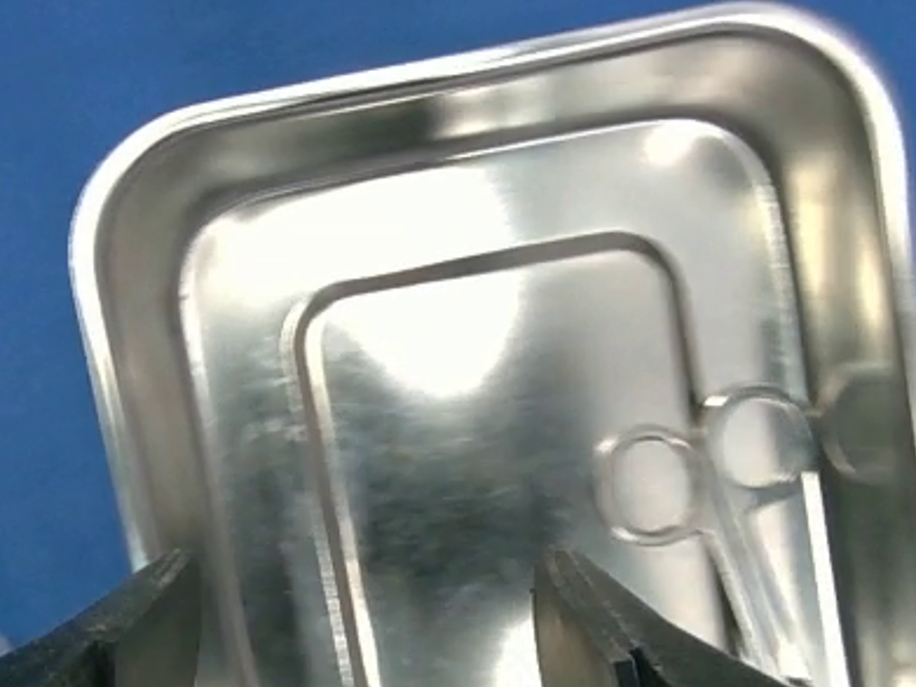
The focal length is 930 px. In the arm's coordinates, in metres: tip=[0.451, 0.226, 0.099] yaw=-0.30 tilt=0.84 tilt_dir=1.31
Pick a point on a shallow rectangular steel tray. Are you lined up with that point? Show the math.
Shallow rectangular steel tray: pixel (383, 298)
Where the gripper would land if lowered straight down: (388, 518)
Offset right in the image ≈ -0.001 m
Offset up in the image ≈ 0.052 m
Image right, in the arm's axes = (cos(yaw), sin(yaw)) = (cos(-0.30), sin(-0.30)) = (0.955, -0.296)
Image up, in the arm's axes = (-sin(yaw), cos(yaw)) = (0.296, 0.955)
Move = offset right × image right + offset up × image up = -0.001 × (0.955, -0.296) + 0.052 × (0.296, 0.955) = (0.014, 0.050) m
Goal = tip + move = (0.451, 0.226) + (0.014, 0.050) = (0.465, 0.276) m
Length of the move = √(0.014² + 0.050²) = 0.052 m
Lined up (within 0.02 m)? 0.052 ≥ 0.02, so no
